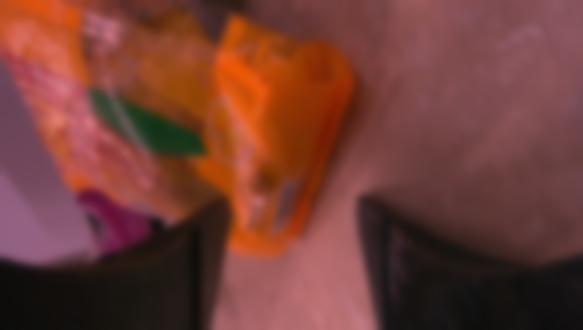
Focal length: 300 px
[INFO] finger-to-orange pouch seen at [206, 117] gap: 57mm
